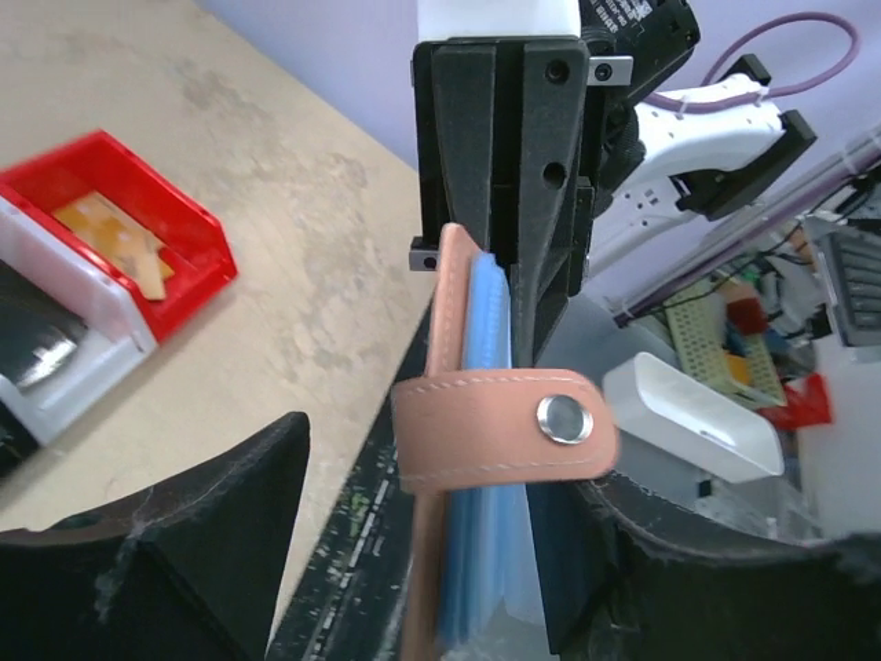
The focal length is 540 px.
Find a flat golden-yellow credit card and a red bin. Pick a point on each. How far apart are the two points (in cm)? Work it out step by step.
Flat golden-yellow credit card: at (117, 234), depth ≈ 54.8 cm
Red bin: at (179, 287), depth ≈ 56.1 cm
Offset across the image ≈ 7.9 cm
Depth offset = 56.1 - 54.8 = 1.3 cm
Total distance = sqrt(offset across the image^2 + depth offset^2) = sqrt(7.9^2 + 1.3^2) = 8.0 cm
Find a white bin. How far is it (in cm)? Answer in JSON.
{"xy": [83, 372], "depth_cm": 43.8}
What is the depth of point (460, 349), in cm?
12.6
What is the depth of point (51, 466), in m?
0.432
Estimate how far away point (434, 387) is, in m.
0.103
